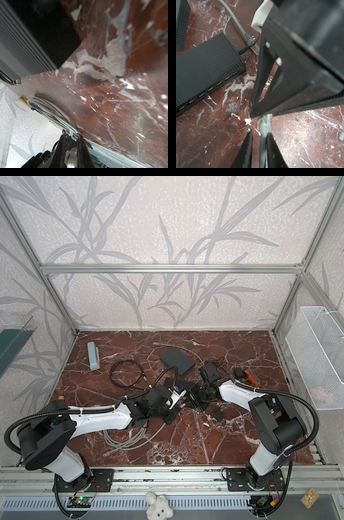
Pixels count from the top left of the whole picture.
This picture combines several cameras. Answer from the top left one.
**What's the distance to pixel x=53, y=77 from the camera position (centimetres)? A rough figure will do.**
13 centimetres

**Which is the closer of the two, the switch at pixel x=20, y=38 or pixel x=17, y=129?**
the switch at pixel x=20, y=38

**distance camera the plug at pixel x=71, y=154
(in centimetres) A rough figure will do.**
9 centimetres

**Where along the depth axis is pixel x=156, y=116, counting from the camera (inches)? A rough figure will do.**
4 inches

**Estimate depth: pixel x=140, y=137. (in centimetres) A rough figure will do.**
13 centimetres

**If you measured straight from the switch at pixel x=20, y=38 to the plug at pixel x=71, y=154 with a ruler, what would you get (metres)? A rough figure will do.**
0.10 metres

